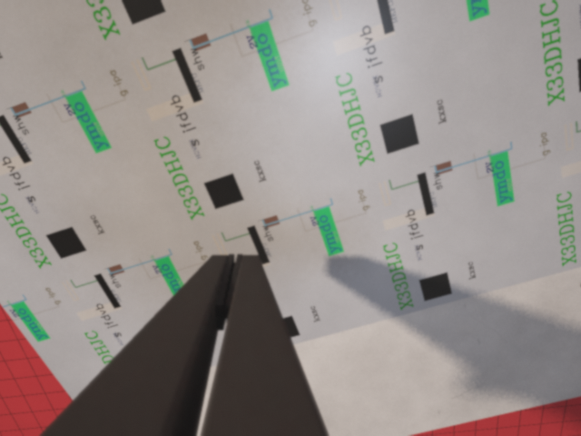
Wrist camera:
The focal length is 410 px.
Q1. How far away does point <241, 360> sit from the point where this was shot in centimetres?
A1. It's 9.7 centimetres away.

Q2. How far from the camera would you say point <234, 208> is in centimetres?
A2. Looks like 19.1 centimetres.

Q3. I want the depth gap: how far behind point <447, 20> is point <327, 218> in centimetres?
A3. Close to 3.4 centimetres.

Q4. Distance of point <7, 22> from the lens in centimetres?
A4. Somewhere near 16.1 centimetres.

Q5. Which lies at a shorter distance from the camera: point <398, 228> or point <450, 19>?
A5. The nearer one is point <450, 19>.

